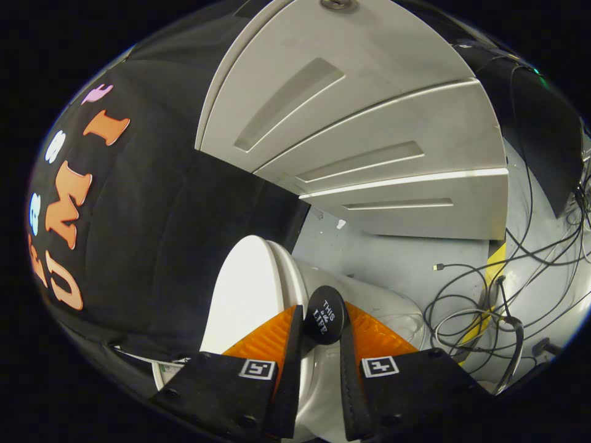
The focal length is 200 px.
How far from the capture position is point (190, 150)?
0.927m

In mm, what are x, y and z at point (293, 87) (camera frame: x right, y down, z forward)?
(-9, -185, 184)

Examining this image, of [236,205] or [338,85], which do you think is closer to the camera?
[338,85]

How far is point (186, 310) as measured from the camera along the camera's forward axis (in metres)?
1.006

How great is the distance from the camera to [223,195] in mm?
1120

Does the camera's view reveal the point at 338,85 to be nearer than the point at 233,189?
Yes

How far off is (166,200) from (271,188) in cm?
70.7

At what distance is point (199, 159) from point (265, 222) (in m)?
0.655

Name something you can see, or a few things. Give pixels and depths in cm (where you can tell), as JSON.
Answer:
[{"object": "grey cabinet", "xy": [382, 123]}, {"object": "white toilet lid", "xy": [244, 296]}, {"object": "yellow strip", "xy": [496, 267]}, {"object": "white toilet bowl", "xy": [391, 307]}, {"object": "round black knob", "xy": [324, 315]}, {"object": "black cloth wall", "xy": [154, 234], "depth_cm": 86.2}]

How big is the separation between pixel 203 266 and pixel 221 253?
15.4cm

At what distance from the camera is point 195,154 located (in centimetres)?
95.3

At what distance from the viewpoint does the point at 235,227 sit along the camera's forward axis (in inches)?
47.67

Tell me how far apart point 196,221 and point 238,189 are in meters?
0.338

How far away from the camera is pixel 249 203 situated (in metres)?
1.248

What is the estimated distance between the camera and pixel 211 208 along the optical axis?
3.551ft

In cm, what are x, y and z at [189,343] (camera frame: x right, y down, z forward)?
(-82.6, 100.3, 101.7)

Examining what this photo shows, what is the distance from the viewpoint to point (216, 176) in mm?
1067
